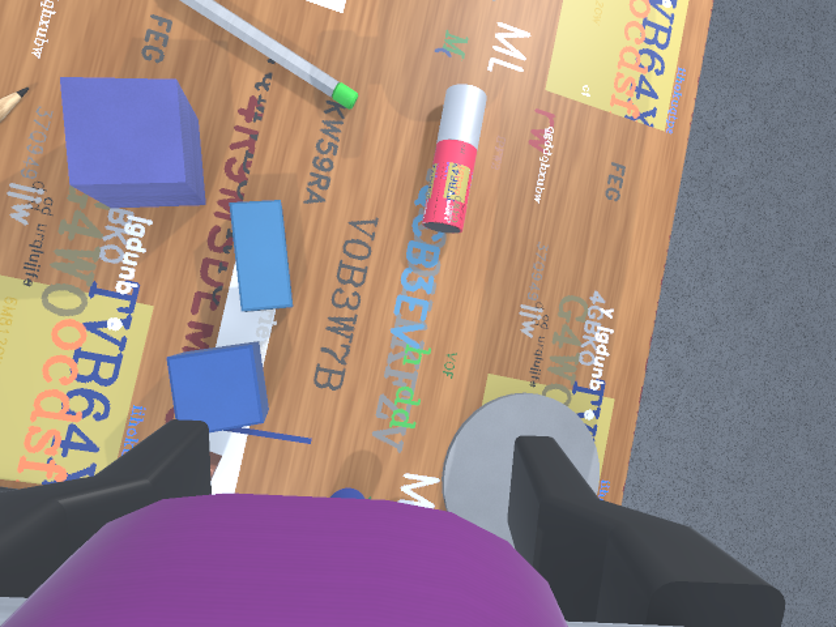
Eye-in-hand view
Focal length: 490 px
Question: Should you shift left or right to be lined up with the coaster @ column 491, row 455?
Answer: right

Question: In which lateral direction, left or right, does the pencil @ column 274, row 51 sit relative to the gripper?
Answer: left

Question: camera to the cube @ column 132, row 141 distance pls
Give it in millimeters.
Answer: about 189mm

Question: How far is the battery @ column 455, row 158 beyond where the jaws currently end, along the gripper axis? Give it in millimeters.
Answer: about 153mm

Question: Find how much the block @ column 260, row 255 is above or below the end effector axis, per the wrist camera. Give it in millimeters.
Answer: 36mm up

